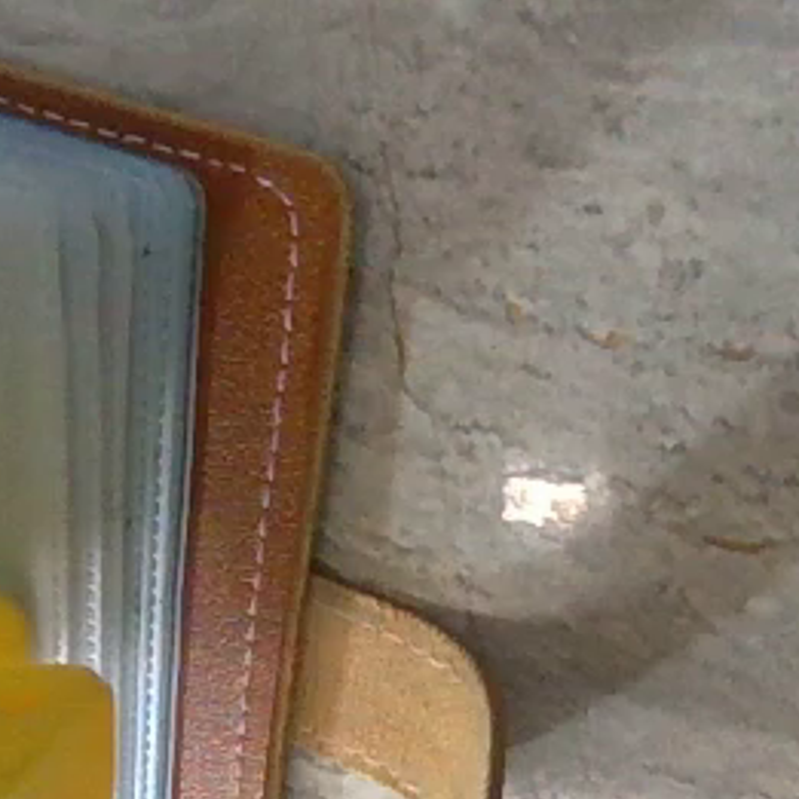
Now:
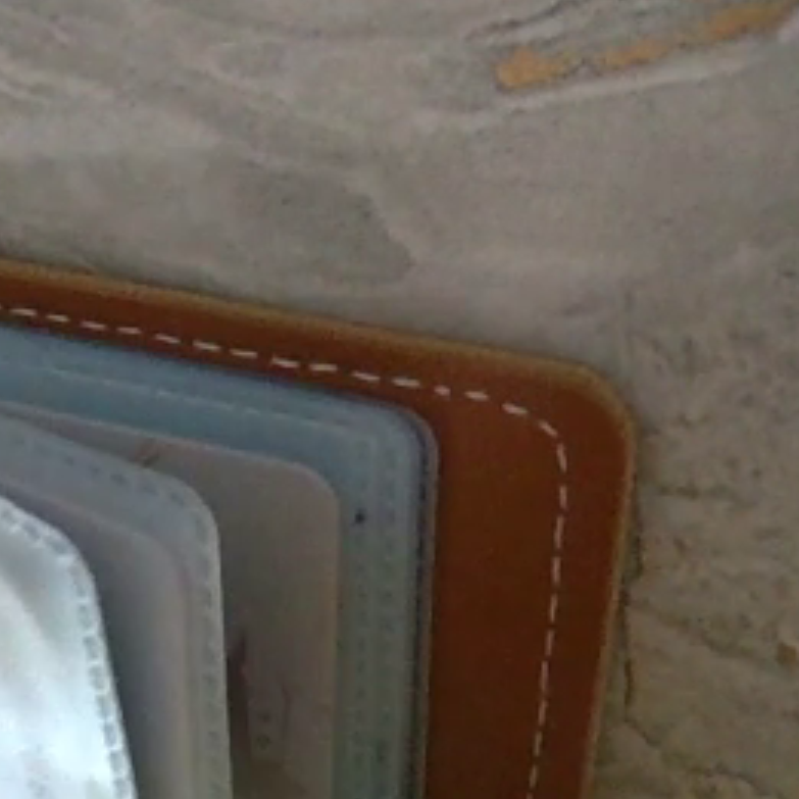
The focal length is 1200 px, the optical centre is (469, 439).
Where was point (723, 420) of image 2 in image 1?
[448, 108]
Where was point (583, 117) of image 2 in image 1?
out of view
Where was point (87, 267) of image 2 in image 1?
out of view
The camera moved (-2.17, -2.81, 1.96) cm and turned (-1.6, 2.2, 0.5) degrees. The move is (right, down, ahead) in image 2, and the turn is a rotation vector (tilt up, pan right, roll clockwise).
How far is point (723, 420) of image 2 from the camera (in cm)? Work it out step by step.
In image 1: (448, 108)
Lens distortion: small
With the camera's turn undone = (448, 108) rotated by (1.6, -2.2, -0.5) degrees = (398, 72)
Disparity in y = 72 - 420 = -348 px
Pixels from centre = 72 - 439 = -367 px
Depth = (focal length · move down - pixels from centre · move ahead) / disparity = (1200 · (-2.81) - (-367) · 1.96) / (-348) = (-3372 - (-719.32)) / (-348) = -2652.68 / (-348) = 7.6 cm
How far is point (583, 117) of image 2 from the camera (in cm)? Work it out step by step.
In image 1: out of view, so can't triangulate
Depth by eye ≈ 7.1 cm
